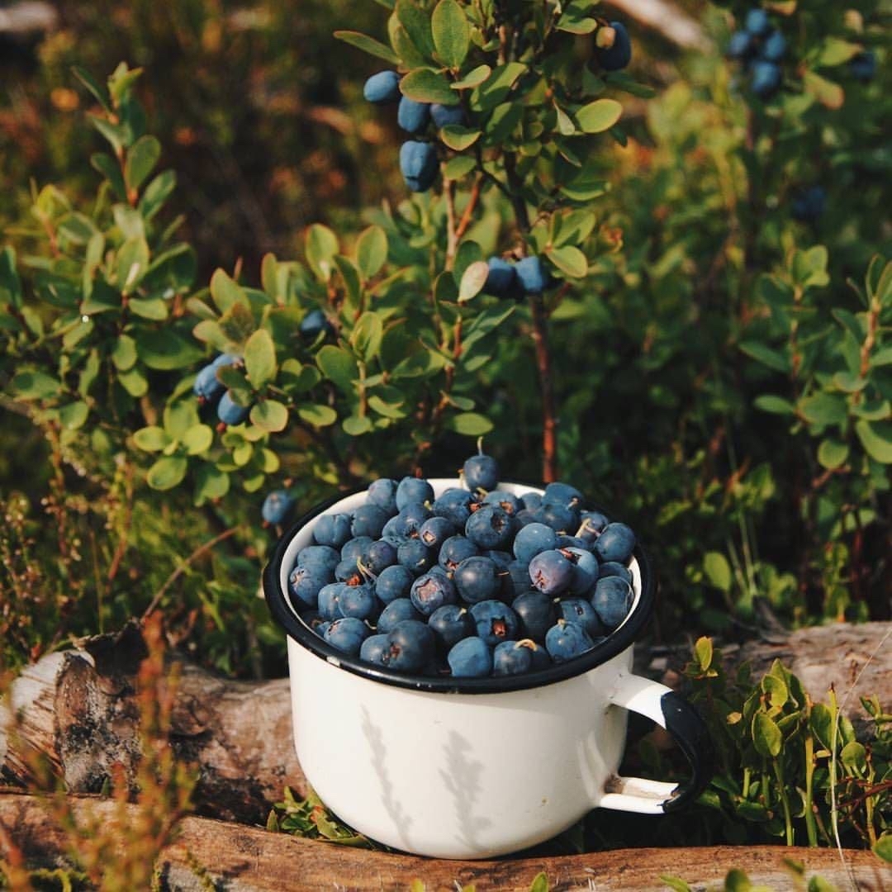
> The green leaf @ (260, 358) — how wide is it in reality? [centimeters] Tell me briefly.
A grasp on the green leaf @ (260, 358) requires a jaw opening of about 0.8 cm.
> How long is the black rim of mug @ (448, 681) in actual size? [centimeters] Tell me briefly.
The physical length of the black rim of mug @ (448, 681) comes to roughly 7.9 cm.
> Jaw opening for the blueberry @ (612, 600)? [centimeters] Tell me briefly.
To fit around the blueberry @ (612, 600), the fingers should spread 0.9 cm.
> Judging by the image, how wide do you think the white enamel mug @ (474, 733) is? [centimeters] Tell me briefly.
The white enamel mug @ (474, 733) measures 9.5 cm across.
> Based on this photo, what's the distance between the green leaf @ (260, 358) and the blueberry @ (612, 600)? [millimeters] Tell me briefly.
The green leaf @ (260, 358) and the blueberry @ (612, 600) are 125 mm apart.
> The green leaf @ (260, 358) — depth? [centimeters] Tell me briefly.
The green leaf @ (260, 358) lies at roughly 42.5 cm from the camera.
